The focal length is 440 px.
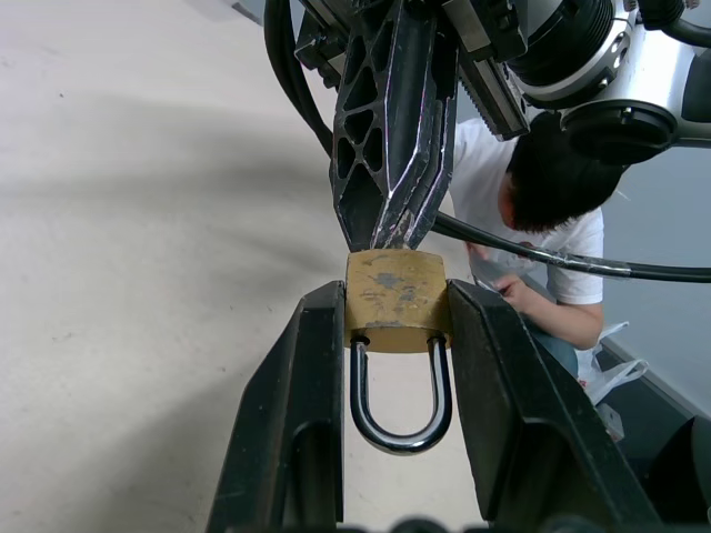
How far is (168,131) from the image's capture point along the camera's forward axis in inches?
9.98

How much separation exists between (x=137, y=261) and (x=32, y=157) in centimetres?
6.6

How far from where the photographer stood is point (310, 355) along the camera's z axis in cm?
7.0

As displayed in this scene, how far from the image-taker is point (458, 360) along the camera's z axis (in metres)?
0.087

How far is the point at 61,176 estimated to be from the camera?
0.604 ft

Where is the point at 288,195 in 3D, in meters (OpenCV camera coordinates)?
(-0.040, -0.045, 0.274)

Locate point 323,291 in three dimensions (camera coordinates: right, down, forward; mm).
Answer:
(-6, 5, 92)

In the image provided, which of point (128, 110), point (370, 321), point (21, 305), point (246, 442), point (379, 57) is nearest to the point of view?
point (246, 442)

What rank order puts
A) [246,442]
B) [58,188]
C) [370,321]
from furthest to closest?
[58,188] > [370,321] > [246,442]

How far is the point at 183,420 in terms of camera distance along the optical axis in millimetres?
138

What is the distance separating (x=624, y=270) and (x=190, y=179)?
0.226 m

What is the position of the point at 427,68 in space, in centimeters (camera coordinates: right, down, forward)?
(1.9, -5.1, 11.1)

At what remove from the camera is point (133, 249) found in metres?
0.176

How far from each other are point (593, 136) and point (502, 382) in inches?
8.83

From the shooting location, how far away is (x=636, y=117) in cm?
22.2

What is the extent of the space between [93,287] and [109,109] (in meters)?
0.133

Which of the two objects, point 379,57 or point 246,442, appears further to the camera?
point 379,57

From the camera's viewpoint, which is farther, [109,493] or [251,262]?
[251,262]

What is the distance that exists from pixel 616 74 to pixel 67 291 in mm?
259

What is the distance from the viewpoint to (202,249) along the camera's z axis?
0.199 metres

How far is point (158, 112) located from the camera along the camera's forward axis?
0.865 feet

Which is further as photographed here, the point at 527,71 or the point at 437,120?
the point at 527,71

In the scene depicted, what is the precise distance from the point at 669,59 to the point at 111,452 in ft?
0.935
